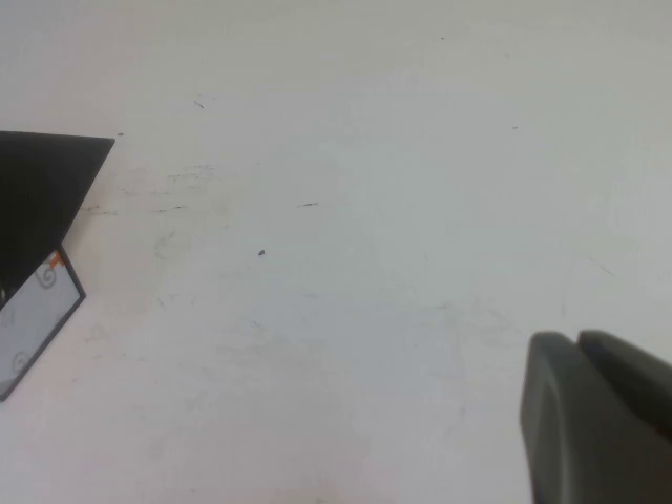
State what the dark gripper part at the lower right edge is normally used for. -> gripping and holding objects
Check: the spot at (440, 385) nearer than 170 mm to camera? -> no
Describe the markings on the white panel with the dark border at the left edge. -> It has grey swirl shapes and a small orange mark on it.
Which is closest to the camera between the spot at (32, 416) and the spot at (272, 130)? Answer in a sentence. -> Between the spot at (32, 416) and the spot at (272, 130), the one that comes first in depth is the spot at (32, 416).
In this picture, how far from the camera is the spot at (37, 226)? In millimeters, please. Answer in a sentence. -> From the viewpoint of this photo, the spot at (37, 226) is 302 mm away.
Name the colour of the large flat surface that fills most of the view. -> off-white
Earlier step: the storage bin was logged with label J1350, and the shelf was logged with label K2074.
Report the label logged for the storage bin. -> J1350
